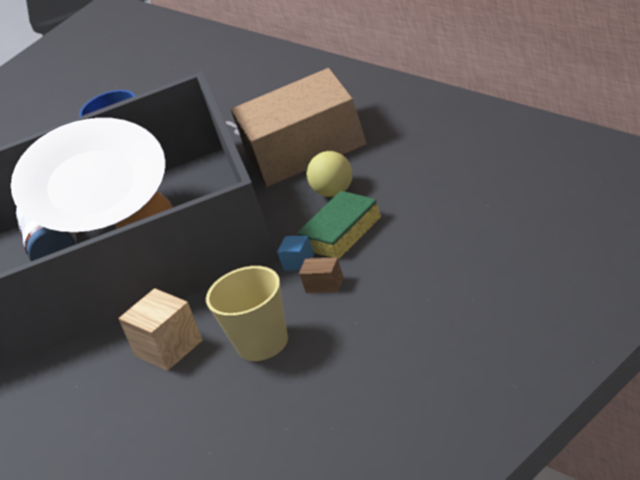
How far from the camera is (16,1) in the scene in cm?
511.0

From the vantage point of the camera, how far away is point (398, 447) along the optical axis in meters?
2.057

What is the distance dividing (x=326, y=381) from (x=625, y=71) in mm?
601

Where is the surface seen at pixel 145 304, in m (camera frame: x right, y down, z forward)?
(-0.204, 0.075, 2.285)

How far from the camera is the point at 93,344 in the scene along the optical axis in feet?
7.719

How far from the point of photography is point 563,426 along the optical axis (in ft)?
6.623

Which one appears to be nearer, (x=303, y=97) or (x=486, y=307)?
(x=486, y=307)

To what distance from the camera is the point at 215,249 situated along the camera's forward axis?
2355mm

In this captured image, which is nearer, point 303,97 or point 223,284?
point 223,284

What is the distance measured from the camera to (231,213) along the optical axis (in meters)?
2.334

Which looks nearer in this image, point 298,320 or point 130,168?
point 298,320

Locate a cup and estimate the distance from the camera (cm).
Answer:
[250,311], 218.3 cm

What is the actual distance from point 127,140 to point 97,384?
363 mm

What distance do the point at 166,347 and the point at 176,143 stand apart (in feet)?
1.394

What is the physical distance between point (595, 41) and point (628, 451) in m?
0.781

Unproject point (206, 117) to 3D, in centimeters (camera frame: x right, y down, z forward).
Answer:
(-15.0, -16.2, 259.3)

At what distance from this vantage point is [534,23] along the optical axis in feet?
8.309

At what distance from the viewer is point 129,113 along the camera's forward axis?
2.561m
